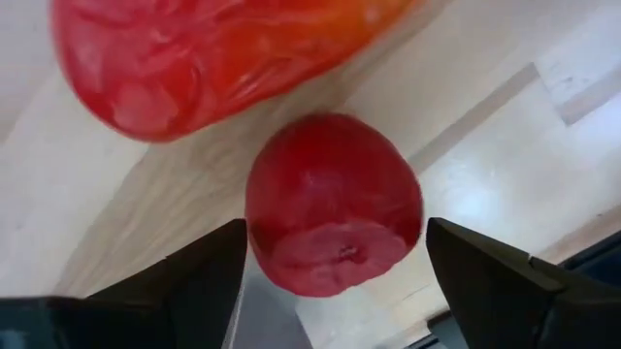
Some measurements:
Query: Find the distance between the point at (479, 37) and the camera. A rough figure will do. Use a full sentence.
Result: Relative to the camera, the point at (479, 37) sits at a depth of 0.13 m.
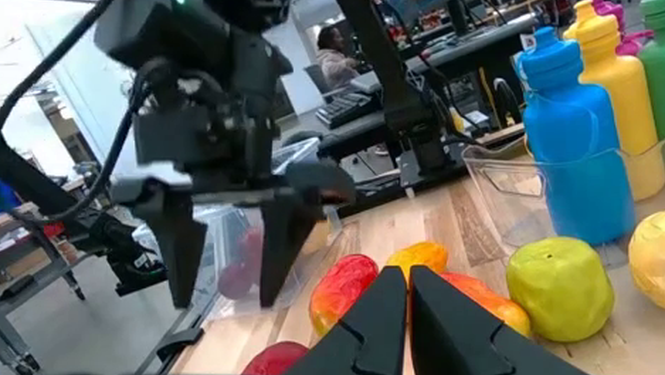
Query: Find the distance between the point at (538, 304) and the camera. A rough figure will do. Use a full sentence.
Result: Relative to the camera, the point at (538, 304) sits at a depth of 0.30 m.
